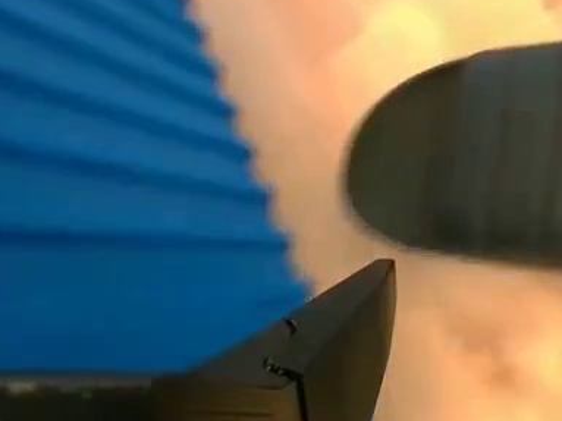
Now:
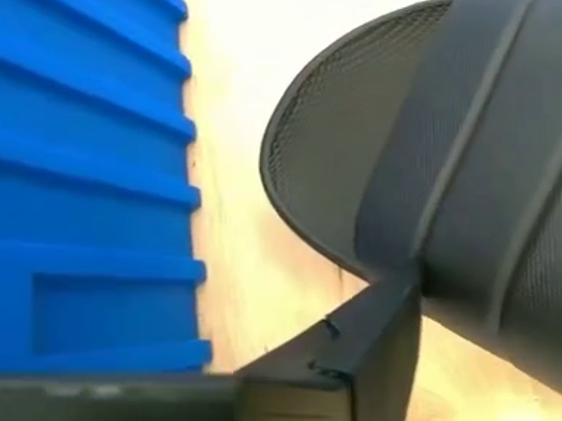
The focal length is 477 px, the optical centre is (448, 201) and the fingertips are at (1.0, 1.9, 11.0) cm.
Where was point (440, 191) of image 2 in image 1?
[491, 192]
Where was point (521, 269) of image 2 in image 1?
[542, 222]
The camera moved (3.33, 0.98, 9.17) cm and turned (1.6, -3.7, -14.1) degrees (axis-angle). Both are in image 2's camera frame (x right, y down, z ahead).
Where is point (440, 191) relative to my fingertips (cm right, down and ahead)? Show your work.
Same point in image 1: (491, 192)
Lens distortion: small
Corrected for the turn = (491, 192) rotated by (-1.6, 3.7, 14.1) degrees = (521, 220)
Disparity in x = 521 - 440 = 81 px
Pixels from centre = 521 - 448 = 73 px
Depth = (focal length × move right - pixels from centre × move ahead) / disparity = (477 × 3.33 - 73 × 9.17) / 81 = (1588.41 - 669.41) / 81 = 919 / 81 = 11.3 cm
Right of the camera = (x - centre x) × depth / focal length = (440 - 448) × 11.3 / 477 = -0.2 cm
Down from the camera = (y - centre y) × depth / focal length = (191 - 201) × 11.3 / 477 = -0.2 cm
From the fingertips = (right, down, depth) - fingertips = (-0.2, -0.2, 11.3) - (1.0, 1.9, 11.0) = (-1.2, -2.1, 0.3) cm
Is that point where the fingertips would close? no
